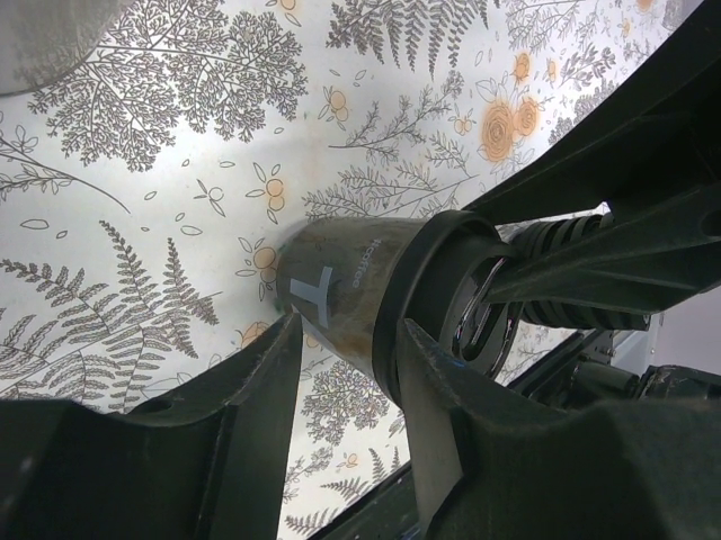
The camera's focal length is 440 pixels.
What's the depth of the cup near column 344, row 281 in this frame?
The estimated depth of the cup near column 344, row 281 from the camera is 18.1 centimeters.
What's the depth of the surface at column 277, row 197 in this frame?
The estimated depth of the surface at column 277, row 197 from the camera is 23.0 centimeters.
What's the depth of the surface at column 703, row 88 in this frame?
The estimated depth of the surface at column 703, row 88 from the camera is 14.6 centimeters.
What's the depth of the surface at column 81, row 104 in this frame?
The estimated depth of the surface at column 81, row 104 from the camera is 16.9 centimeters.
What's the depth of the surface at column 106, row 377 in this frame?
The estimated depth of the surface at column 106, row 377 from the camera is 19.4 centimeters.
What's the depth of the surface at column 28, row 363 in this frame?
The estimated depth of the surface at column 28, row 363 from the camera is 17.5 centimeters.
